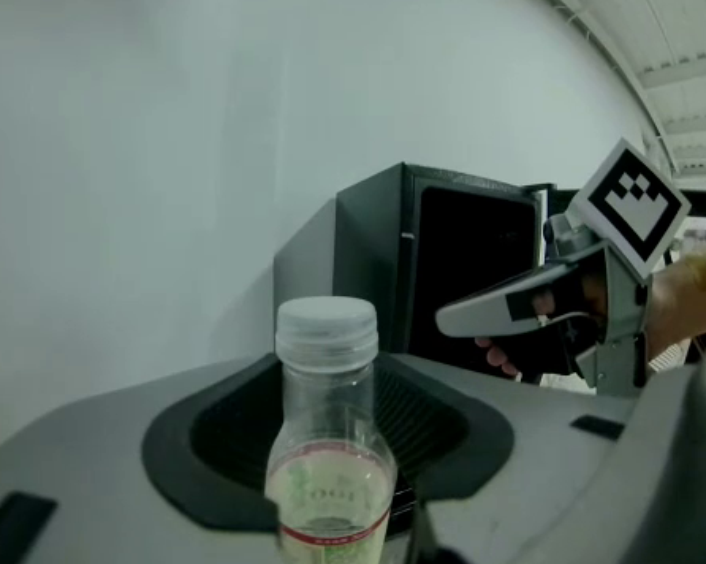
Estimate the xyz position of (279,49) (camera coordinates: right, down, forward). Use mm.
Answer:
(-183, -618, 437)

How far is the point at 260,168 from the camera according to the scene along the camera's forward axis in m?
0.502

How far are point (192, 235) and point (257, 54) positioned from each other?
0.510m

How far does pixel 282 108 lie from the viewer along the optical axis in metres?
0.522

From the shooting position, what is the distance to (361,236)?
48.2 cm

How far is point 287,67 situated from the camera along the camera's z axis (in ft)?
1.611

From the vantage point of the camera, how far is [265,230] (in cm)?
54.0

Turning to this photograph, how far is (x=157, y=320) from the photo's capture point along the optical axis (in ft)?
1.575

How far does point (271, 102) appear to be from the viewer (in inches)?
18.49

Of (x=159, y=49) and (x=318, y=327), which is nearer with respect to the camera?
(x=318, y=327)

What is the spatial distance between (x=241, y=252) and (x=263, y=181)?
7.19 inches

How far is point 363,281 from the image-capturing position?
482 mm

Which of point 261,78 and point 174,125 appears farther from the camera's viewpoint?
point 261,78

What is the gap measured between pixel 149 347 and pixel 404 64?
1.152 metres

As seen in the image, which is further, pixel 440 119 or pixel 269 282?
pixel 440 119

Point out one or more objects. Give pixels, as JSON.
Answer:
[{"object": "clear plastic bottle", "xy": [325, 504]}]

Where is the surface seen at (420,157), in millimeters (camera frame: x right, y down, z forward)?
(227, -392, 700)

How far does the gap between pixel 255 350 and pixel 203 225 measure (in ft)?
1.131
